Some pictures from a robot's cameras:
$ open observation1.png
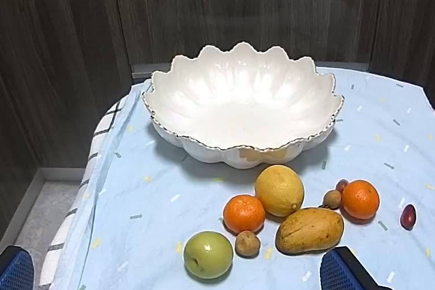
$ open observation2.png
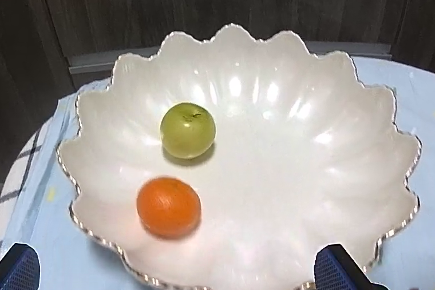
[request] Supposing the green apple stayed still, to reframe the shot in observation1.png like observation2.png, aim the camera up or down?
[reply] down
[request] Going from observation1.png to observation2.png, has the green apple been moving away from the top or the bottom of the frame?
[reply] the bottom
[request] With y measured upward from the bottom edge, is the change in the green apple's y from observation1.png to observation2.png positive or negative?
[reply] positive
